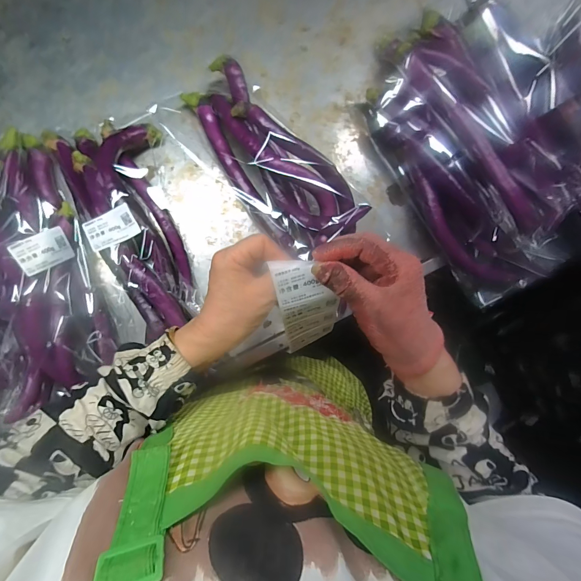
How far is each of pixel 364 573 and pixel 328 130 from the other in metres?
0.516

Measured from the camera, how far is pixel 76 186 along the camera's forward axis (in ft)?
1.325

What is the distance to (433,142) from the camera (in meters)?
0.475

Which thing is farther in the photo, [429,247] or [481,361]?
[481,361]

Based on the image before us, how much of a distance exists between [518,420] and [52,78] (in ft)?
5.292

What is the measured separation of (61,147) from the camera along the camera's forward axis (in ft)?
1.379

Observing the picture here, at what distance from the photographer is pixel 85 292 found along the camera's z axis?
401 mm

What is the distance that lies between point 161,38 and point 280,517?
57.9 cm

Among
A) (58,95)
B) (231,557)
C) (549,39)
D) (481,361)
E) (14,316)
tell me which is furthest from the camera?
(481,361)

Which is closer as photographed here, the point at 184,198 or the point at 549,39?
the point at 184,198

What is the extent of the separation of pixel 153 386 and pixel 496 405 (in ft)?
4.716

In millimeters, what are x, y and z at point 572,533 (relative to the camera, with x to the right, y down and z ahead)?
(203, 175, 236)

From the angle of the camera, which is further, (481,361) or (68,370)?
(481,361)

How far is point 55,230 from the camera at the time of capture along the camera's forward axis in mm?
386

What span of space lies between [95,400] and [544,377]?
1335 millimetres

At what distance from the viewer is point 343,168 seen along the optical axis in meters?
0.516

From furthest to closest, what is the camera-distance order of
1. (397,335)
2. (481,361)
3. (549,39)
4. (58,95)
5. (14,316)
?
(481,361)
(549,39)
(58,95)
(14,316)
(397,335)

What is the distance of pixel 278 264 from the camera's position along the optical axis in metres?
0.285

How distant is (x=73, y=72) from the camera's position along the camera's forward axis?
0.441m

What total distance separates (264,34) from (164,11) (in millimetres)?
139

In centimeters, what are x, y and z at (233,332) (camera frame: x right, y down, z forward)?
(-5.1, 3.7, 28.8)

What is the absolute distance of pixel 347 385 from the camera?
549 millimetres

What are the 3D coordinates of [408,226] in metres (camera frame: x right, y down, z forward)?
(0.189, -0.103, 0.539)
